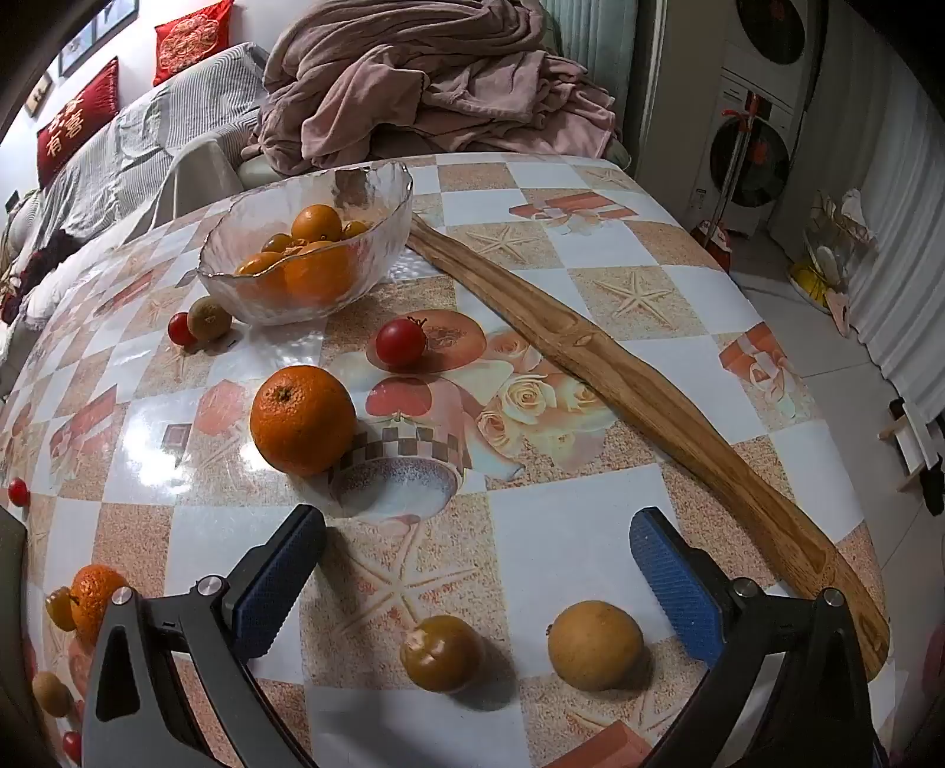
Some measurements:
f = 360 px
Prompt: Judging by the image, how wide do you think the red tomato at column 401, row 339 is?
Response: ~2.1 cm.

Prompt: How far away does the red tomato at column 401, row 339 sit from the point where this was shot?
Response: ~14.2 cm.

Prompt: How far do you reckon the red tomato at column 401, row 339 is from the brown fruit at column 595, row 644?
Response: ~12.4 cm.

